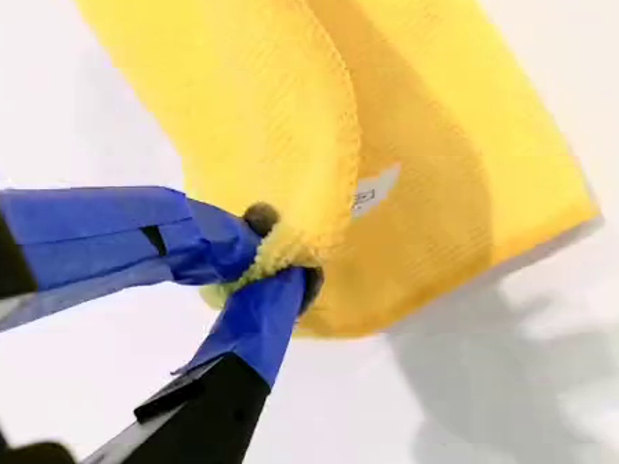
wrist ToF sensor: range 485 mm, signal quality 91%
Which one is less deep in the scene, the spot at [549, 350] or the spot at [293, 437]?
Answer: Closer: the spot at [549, 350]
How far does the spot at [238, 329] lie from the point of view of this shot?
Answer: Somewhere near 11.4 centimetres.
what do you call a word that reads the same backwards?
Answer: A palindrome
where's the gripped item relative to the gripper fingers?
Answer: Between the fingertips
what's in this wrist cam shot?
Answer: A gripper with blue-wrapped fingers is pinching a folded yellow cloth over a white surface.
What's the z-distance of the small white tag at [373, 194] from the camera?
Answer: Close to 18.1 centimetres.
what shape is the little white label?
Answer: It looks roughly rectangular.
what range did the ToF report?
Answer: 485 mm
